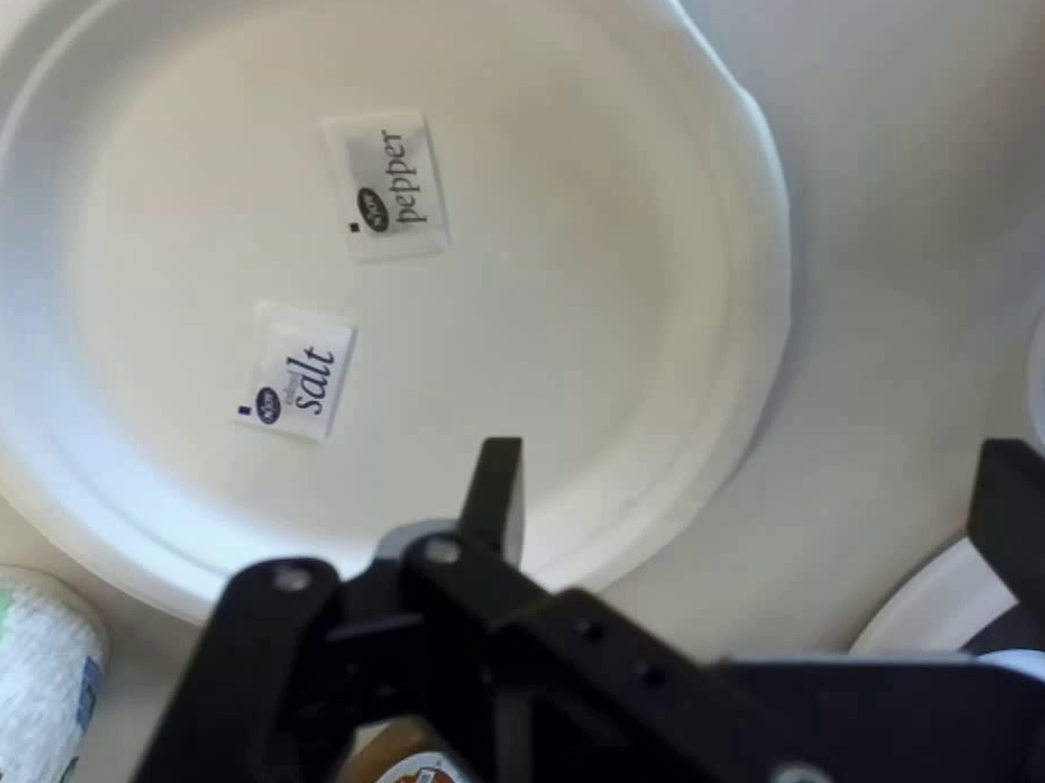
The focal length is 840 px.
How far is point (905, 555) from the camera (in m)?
0.313
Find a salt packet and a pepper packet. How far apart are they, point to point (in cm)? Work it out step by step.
Salt packet: at (302, 380), depth ≈ 24.4 cm
Pepper packet: at (387, 184), depth ≈ 22.4 cm
Gap across the image ≈ 6.0 cm
Depth gap = 24.4 - 22.4 = 2.0 cm
Distance = sqrt(gap across the image^2 + depth gap^2) = sqrt(6.0^2 + 2.0^2) = 6.3 cm
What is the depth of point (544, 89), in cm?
22.0
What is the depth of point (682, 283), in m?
0.247
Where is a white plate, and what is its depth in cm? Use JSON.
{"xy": [560, 302], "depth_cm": 24.6}
